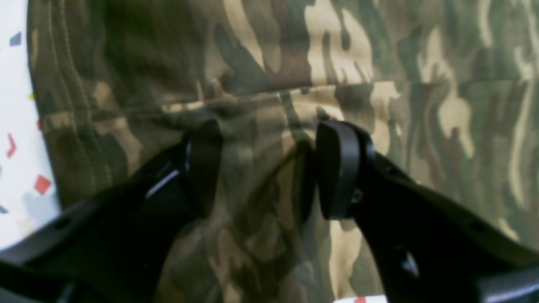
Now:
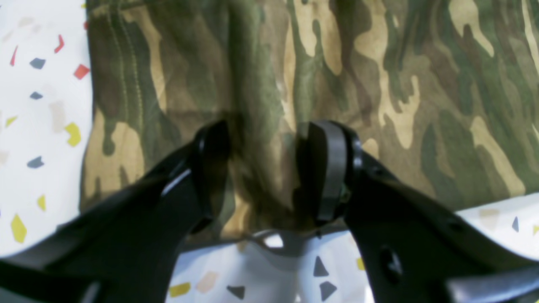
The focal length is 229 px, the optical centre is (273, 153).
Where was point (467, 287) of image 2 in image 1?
on the gripper
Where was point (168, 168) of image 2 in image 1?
on the gripper
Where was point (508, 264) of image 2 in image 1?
on the gripper
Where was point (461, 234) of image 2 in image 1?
on the gripper
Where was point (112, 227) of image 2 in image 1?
on the gripper
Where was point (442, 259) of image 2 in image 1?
on the gripper
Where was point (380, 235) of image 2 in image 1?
on the gripper
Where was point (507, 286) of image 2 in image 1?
on the gripper
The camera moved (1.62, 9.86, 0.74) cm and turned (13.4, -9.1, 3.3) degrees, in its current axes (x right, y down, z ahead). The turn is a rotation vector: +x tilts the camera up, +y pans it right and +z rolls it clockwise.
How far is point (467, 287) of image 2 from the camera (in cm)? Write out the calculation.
In image 1: it moves with the camera, so can't triangulate
Estimated depth ≈ 4.2 cm
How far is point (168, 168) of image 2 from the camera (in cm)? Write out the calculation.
In image 1: it moves with the camera, so can't triangulate
Estimated depth ≈ 7.8 cm
